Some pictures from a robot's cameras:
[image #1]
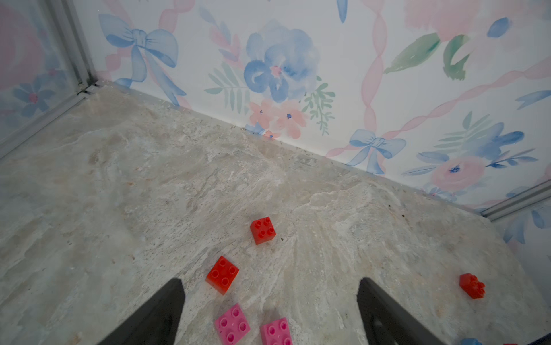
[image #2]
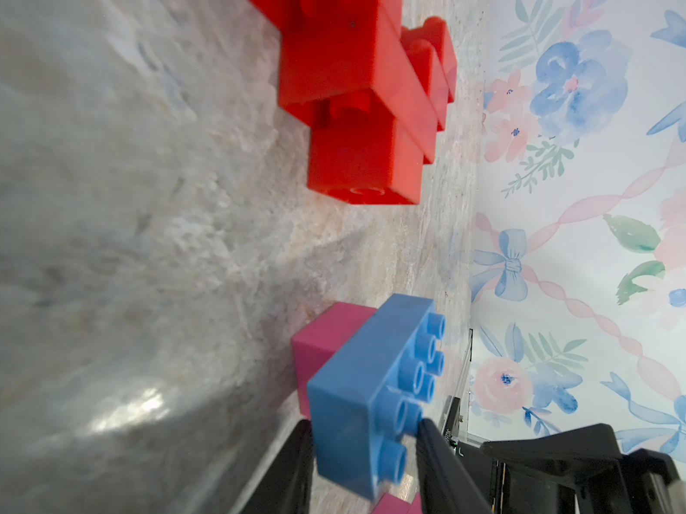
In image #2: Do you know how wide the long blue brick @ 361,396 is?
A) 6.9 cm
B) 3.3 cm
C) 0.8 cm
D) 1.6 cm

B

